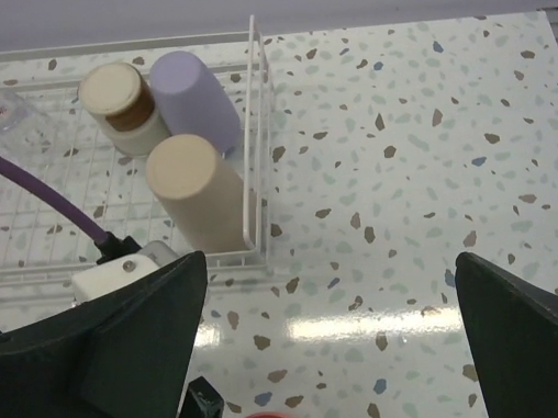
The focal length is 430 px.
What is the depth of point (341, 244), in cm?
50.3
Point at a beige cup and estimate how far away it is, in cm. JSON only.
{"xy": [191, 180], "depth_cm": 34.5}
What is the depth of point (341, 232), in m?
0.508
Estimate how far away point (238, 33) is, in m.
0.506
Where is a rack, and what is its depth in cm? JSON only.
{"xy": [25, 244], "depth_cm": 51.7}
